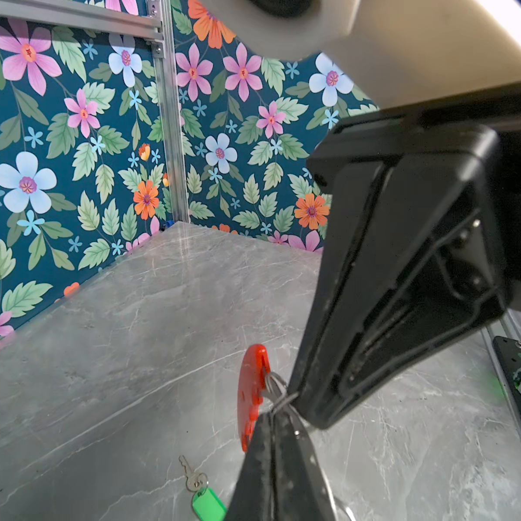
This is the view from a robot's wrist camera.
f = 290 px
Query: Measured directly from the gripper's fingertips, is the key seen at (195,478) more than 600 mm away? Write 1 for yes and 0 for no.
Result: 0
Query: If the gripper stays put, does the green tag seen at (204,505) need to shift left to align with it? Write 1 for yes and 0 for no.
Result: 0
